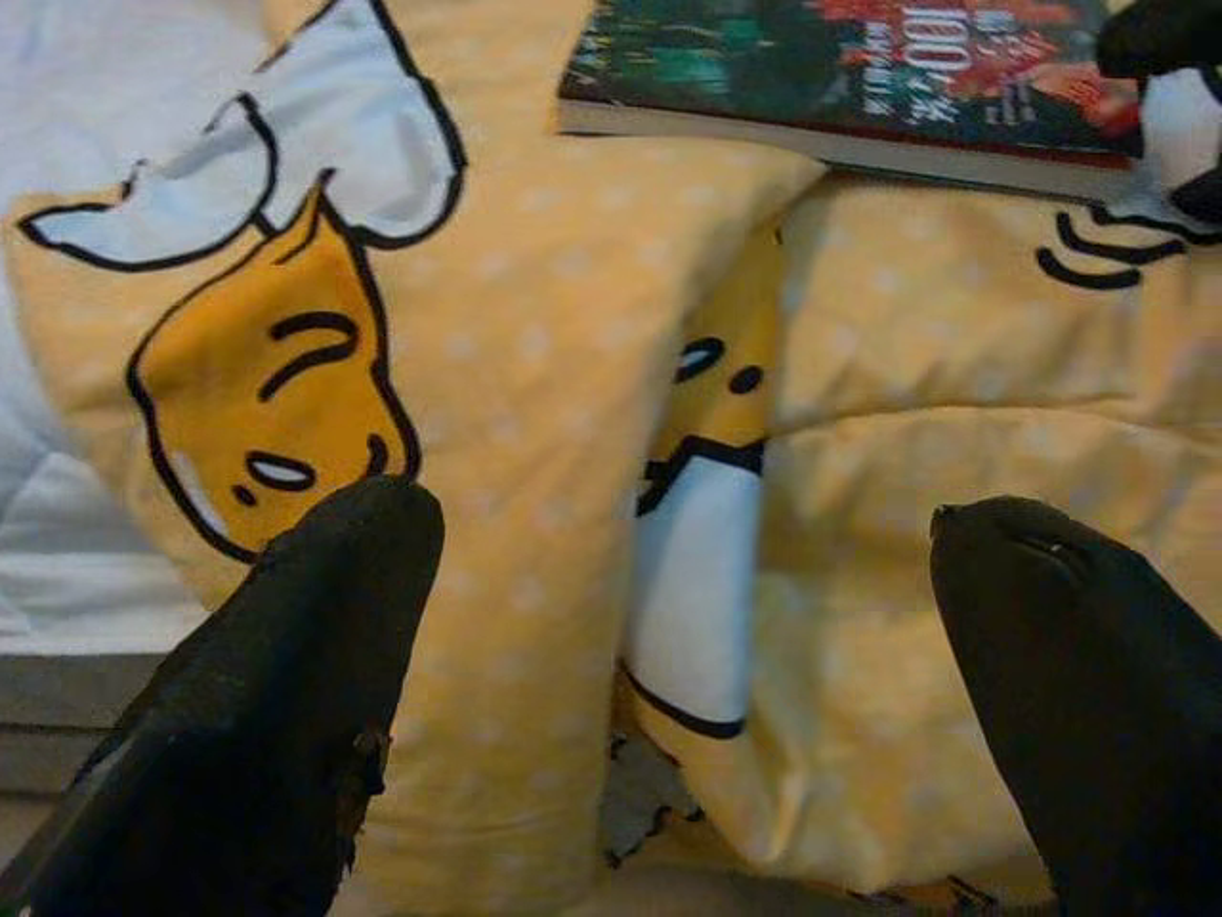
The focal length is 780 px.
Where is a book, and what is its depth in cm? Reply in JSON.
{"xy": [944, 90], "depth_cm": 27.8}
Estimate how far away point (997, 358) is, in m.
0.255
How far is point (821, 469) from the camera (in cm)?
26.1
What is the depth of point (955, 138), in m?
0.265
